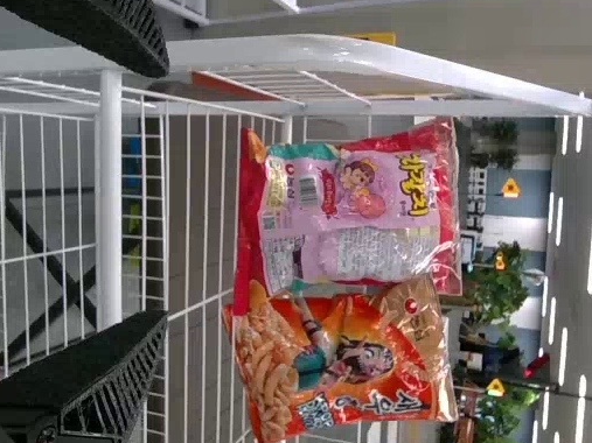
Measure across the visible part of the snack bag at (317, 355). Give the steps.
True size ≈ 20.2 cm
Edge pixels: (239, 365), (445, 339)
Apparent size = √((445 - 239)² + (365 - 339)²) = 208 px
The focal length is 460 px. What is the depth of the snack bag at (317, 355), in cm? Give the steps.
Distance = focal length × true size / apparent size = 460 × 20.2 / 208 = 44.7 cm
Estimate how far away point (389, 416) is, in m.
0.465
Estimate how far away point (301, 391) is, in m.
0.441
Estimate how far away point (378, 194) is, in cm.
42.1
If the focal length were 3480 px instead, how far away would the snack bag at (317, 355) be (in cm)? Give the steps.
Distance = focal length × true size / apparent size = 3480 × 20.2 / 208 = 338.0 cm
